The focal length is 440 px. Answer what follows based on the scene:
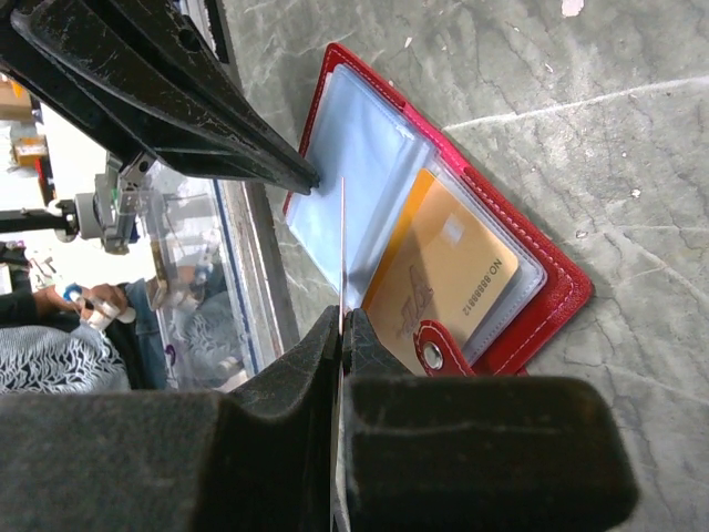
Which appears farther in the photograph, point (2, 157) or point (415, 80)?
point (2, 157)

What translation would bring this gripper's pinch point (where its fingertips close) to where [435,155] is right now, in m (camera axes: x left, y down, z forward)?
(-0.030, -0.056, 0.009)

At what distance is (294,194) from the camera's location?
0.798 ft

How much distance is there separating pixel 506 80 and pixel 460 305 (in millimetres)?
75

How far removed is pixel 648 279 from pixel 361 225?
116 millimetres

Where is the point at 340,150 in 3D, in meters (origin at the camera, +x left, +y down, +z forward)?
(0.010, -0.052, 0.202)

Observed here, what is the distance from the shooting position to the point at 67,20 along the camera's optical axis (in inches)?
6.06

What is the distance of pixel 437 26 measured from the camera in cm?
15.8

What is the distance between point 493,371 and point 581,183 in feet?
0.219

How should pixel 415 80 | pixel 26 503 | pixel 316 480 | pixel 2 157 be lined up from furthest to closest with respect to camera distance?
pixel 2 157
pixel 415 80
pixel 316 480
pixel 26 503

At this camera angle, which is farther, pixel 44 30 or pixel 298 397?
pixel 44 30

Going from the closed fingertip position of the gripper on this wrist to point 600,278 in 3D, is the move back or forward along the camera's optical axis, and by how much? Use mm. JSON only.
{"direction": "back", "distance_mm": 27}

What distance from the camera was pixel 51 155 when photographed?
2.343 meters

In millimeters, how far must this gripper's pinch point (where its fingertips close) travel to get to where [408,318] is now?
35

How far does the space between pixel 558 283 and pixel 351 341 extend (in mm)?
63

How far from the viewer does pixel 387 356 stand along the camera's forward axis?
0.321 feet

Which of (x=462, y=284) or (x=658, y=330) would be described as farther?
(x=462, y=284)

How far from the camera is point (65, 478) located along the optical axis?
3.0 centimetres

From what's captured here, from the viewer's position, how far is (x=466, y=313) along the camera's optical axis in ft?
0.491

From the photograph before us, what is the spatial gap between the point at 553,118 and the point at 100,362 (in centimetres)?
104.4

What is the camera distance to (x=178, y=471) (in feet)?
0.099

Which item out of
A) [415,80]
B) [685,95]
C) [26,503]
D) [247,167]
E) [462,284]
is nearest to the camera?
[26,503]

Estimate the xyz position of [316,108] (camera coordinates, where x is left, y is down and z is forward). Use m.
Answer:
(0.023, -0.077, 0.215)

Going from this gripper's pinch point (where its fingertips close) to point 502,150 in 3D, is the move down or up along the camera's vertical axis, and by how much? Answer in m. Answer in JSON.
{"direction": "up", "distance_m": 0.054}

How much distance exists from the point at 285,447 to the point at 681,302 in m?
0.106

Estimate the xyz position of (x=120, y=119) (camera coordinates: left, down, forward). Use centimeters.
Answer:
(10.7, -6.3, 19.1)

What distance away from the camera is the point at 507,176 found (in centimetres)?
14.3
